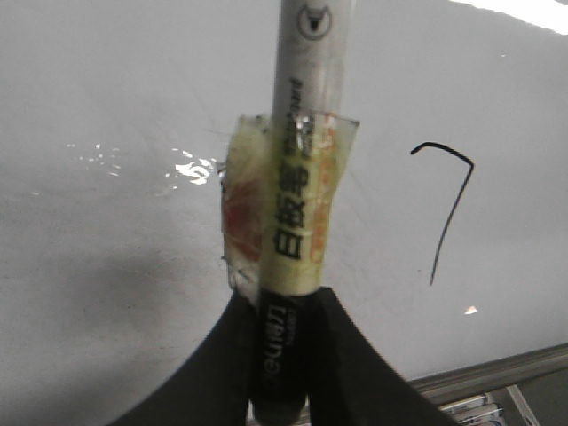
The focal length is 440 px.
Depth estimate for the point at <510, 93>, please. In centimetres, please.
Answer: 27.2 centimetres.
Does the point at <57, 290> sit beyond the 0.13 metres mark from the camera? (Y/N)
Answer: Y.
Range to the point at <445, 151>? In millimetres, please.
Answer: 255 millimetres.
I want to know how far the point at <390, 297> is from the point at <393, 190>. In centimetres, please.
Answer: 6.3 centimetres.
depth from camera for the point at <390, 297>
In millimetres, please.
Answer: 253 millimetres.
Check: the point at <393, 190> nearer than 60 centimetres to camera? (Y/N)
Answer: Y.
